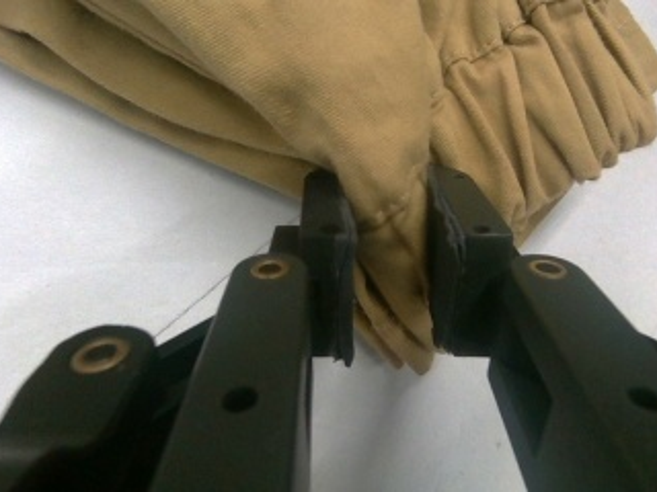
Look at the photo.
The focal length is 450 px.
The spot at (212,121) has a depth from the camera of 8.5 centimetres.
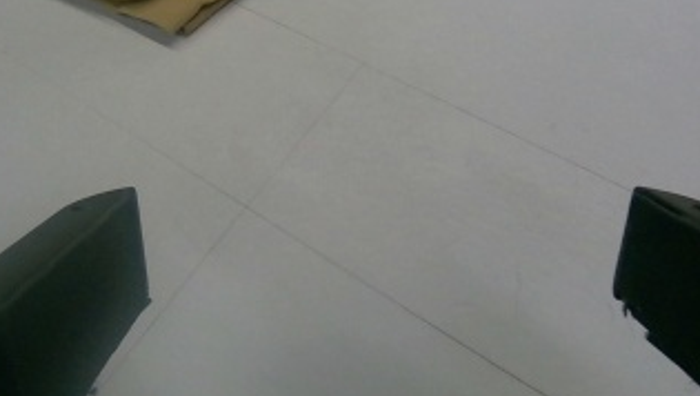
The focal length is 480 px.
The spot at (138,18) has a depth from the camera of 24.2 centimetres.
